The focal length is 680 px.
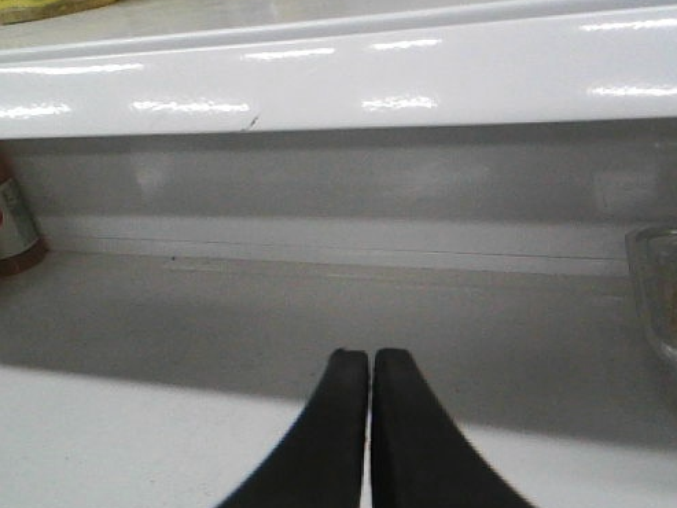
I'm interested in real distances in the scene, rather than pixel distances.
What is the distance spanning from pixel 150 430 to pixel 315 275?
0.764ft

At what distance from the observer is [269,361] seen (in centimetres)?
57.8

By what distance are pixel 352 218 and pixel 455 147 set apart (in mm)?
135

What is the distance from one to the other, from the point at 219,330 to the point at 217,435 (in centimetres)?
14.5

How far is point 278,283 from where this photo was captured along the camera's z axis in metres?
0.692

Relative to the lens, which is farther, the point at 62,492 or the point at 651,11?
the point at 62,492

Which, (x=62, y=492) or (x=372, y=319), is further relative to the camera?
(x=372, y=319)

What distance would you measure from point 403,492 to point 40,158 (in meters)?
0.834

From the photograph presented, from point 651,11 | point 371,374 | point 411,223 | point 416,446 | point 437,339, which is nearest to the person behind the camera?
point 416,446

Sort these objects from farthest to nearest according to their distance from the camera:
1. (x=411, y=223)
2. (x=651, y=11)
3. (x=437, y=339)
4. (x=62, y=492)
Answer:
1. (x=411, y=223)
2. (x=437, y=339)
3. (x=62, y=492)
4. (x=651, y=11)

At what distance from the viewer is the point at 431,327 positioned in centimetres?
57.7

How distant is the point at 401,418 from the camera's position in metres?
0.093

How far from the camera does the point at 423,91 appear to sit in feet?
0.668

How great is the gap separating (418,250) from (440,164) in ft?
0.310

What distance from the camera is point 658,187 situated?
0.538 meters

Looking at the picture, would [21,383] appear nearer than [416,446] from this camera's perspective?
No

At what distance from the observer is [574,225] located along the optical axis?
1.909ft

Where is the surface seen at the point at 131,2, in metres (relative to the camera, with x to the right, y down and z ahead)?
(-0.115, -0.141, 0.385)

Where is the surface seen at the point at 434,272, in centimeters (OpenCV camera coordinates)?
(9.4, 1.8, 65.5)

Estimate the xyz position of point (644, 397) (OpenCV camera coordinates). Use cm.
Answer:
(20.3, 9.5, 44.9)

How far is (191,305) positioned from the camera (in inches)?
26.91

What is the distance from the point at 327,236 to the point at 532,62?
51.5cm

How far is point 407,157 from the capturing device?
617 mm
